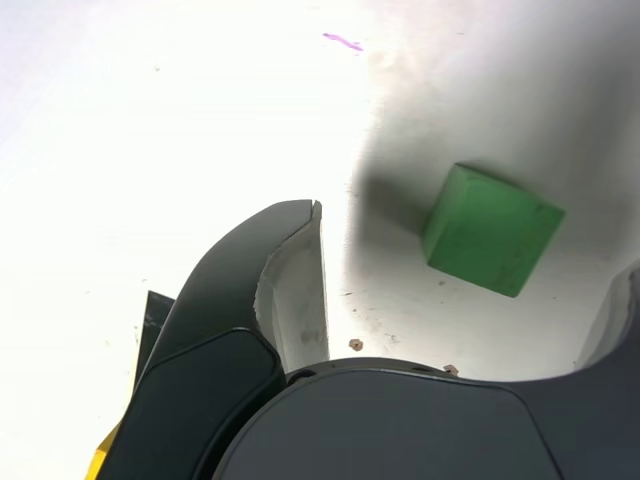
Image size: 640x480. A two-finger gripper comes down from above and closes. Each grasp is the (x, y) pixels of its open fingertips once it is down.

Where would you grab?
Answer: [[394, 244], [569, 191]]

